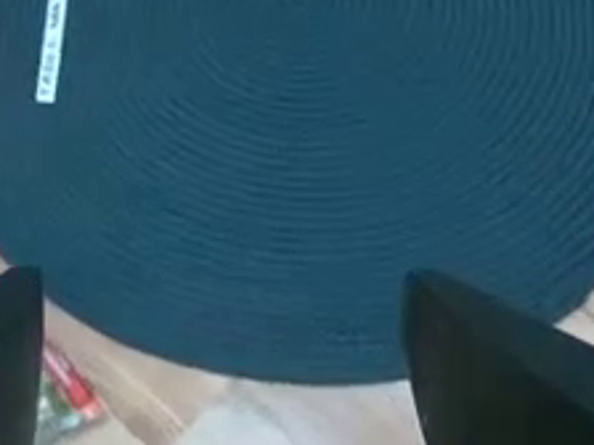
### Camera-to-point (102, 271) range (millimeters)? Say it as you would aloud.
three hundred seventy-one millimetres

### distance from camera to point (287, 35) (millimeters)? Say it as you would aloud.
four hundred twenty-eight millimetres

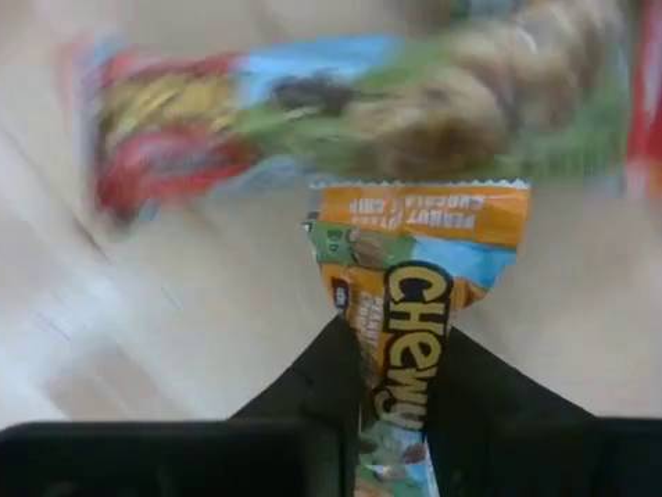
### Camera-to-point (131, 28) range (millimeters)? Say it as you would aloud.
one hundred seven millimetres

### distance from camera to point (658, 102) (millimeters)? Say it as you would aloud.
ninety-two millimetres

